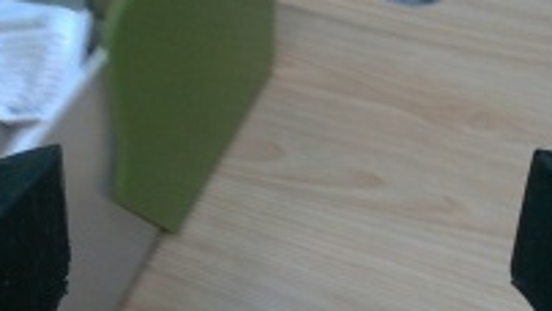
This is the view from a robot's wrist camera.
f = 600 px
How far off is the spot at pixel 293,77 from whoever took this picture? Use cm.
33.1 centimeters from the camera.
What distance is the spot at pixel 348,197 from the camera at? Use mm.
I'd estimate 279 millimeters.
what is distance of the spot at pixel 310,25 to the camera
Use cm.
It's about 36.1 centimeters away.
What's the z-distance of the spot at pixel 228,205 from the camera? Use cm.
The camera is 27.4 centimeters from the spot at pixel 228,205.
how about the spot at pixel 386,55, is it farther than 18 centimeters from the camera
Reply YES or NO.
YES
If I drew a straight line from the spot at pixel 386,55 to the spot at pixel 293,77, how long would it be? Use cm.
The distance is about 5.6 centimeters.
